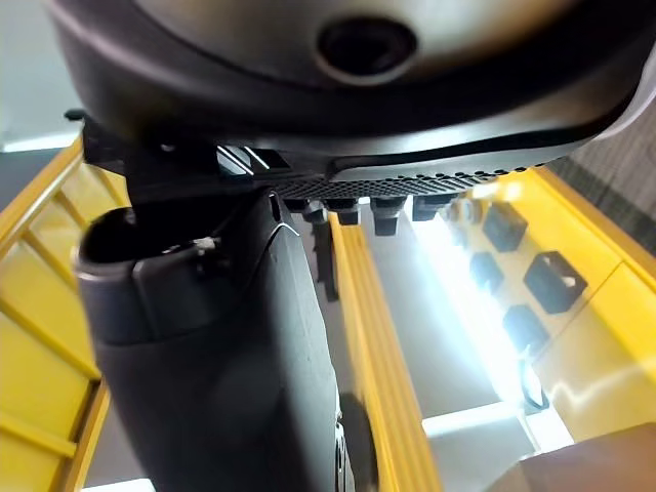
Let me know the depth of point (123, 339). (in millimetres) Point (123, 339) lies at roughly 49 millimetres from the camera.
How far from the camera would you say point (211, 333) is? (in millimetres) Along the camera's viewing axis, point (211, 333) is 52 millimetres out.
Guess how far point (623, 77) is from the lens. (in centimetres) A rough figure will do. The estimated depth of point (623, 77) from the camera is 5 centimetres.
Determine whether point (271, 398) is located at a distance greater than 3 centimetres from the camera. yes
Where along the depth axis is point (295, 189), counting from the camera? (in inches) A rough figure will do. The camera is separated from point (295, 189) by 3 inches.
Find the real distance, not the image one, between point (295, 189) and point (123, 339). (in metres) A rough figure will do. The real-world distance between point (295, 189) and point (123, 339) is approximately 0.05 metres.
